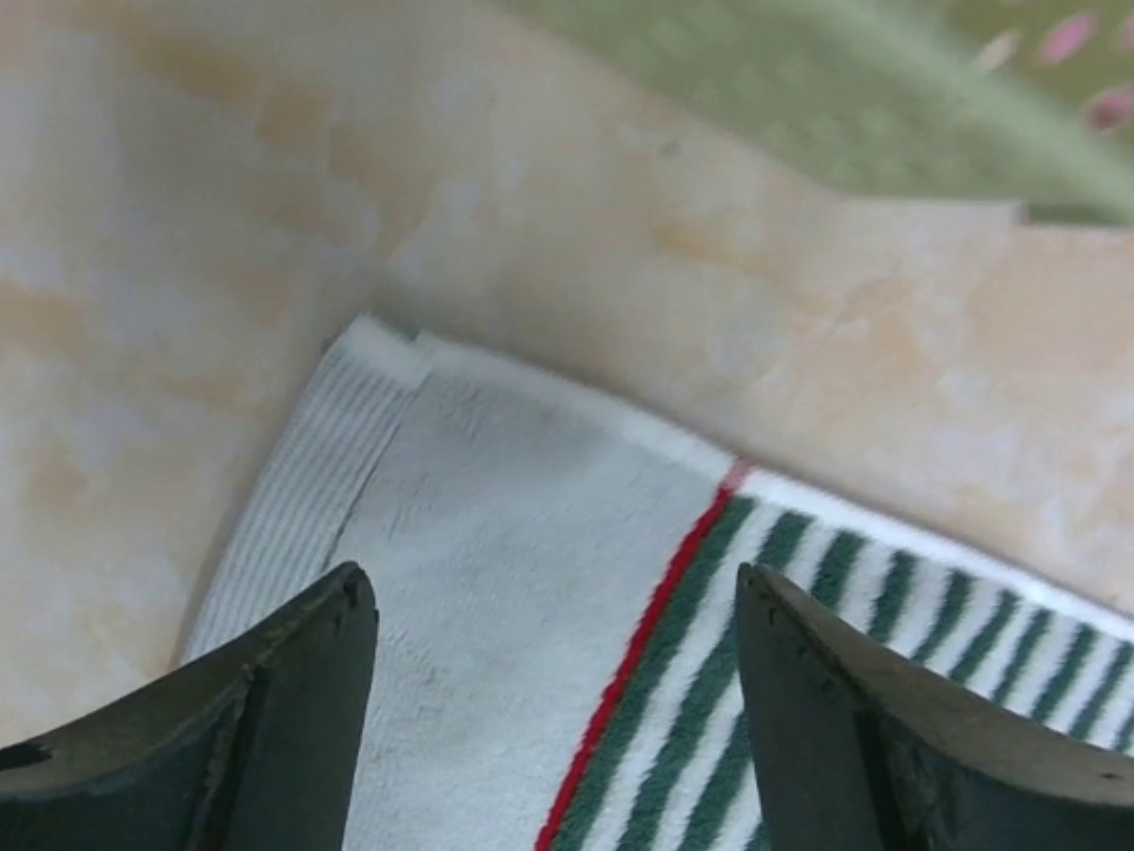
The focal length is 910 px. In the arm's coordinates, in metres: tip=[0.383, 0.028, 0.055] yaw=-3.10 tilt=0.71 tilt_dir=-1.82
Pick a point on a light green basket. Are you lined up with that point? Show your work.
Light green basket: at (1109, 95)
Going straight down, the gripper lands at: (506, 529)
Error right in the picture ≈ 0.083 m
Error up in the picture ≈ 0.079 m
Picture right, in the arm's axes = (cos(yaw), sin(yaw)) = (cos(-3.10), sin(-3.10)) = (-0.999, -0.042)
Picture up, in the arm's axes = (-sin(yaw), cos(yaw)) = (0.042, -0.999)
Move = error right × picture right + error up × picture up = 0.083 × (-0.999, -0.042) + 0.079 × (0.042, -0.999) = (-0.080, -0.082) m
New position = tip + move = (0.383, 0.028) + (-0.080, -0.082) = (0.303, -0.054) m
Length of the move = √((-0.080)² + (-0.082)²) = 0.115 m
Lined up (within 0.02 m)? 0.115 ≥ 0.02, so no
